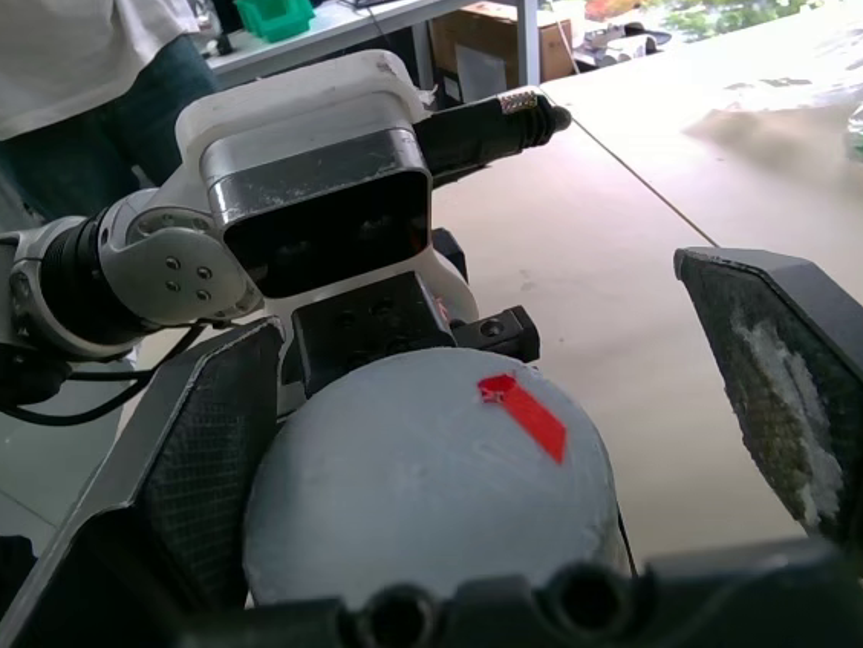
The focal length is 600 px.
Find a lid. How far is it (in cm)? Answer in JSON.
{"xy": [433, 501], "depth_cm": 7.4}
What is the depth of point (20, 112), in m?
0.88
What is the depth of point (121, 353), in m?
0.27
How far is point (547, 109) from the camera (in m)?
0.17
